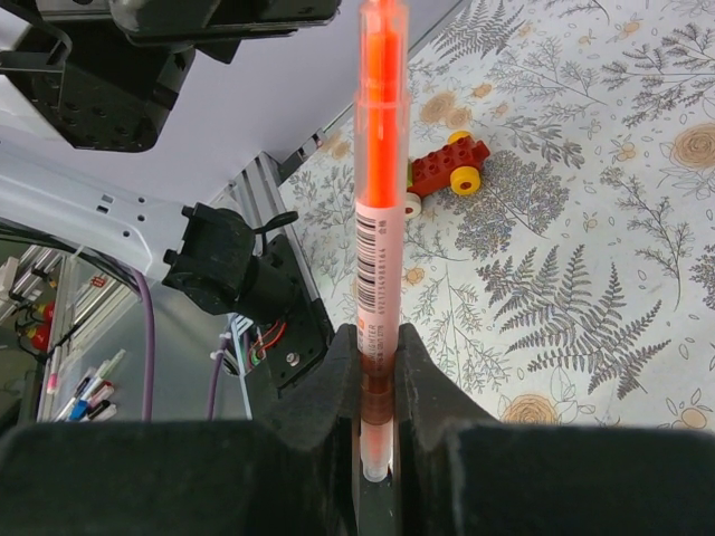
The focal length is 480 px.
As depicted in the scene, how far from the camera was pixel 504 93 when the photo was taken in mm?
491

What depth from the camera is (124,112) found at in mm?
240

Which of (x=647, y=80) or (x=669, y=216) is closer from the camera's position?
(x=669, y=216)

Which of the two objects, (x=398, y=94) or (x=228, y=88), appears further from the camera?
(x=228, y=88)

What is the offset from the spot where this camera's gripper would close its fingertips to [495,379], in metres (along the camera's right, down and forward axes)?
(0.098, 0.064, 0.209)

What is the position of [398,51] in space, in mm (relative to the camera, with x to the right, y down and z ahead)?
(7, -38, 85)

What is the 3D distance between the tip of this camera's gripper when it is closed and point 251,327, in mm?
447

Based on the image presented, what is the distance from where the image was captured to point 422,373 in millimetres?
99

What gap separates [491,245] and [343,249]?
178 mm

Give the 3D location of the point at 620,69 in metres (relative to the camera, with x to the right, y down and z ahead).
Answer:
(0.232, -0.175, 0.413)

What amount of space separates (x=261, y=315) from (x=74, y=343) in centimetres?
56.9

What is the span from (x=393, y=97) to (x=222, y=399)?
0.52 metres

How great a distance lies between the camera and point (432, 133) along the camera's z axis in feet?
1.74

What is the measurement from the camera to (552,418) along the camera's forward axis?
0.32 metres

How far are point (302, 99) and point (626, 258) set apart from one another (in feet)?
1.78

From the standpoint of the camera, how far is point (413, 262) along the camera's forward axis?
464 mm

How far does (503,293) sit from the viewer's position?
387 millimetres

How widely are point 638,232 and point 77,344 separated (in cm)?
90.0

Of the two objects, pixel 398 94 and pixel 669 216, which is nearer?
pixel 398 94

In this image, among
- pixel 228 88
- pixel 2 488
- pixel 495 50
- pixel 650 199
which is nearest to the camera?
pixel 2 488

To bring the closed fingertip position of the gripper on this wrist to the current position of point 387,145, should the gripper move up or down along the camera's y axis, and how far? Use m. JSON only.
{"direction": "up", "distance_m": 0.043}

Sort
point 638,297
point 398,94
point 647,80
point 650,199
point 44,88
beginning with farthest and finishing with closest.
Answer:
point 647,80 → point 650,199 → point 638,297 → point 44,88 → point 398,94

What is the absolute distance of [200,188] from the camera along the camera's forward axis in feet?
2.55

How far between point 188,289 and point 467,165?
0.925 ft

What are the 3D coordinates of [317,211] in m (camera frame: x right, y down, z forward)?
(-0.048, -0.069, 0.600)

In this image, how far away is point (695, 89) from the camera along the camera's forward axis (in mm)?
361

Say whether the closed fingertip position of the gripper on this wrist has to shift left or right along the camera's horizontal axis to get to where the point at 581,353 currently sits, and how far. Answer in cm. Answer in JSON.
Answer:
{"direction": "right", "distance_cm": 14.9}
